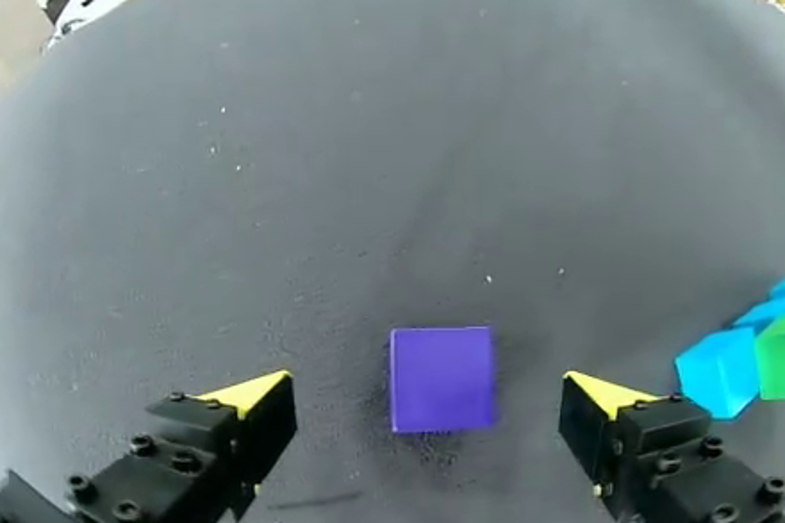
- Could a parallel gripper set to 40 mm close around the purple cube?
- Yep.
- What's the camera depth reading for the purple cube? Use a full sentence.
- The range from the camera to the purple cube is 99 mm.
